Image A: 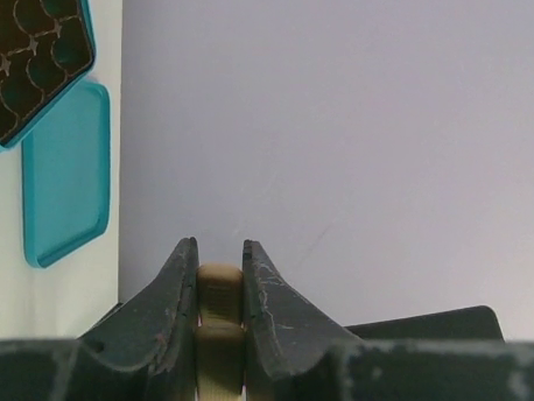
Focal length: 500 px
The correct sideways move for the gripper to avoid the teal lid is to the right.
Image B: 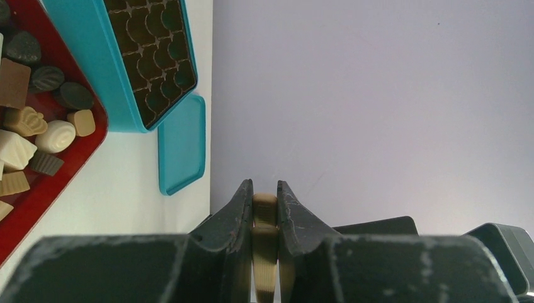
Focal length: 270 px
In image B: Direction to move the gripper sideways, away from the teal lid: right.
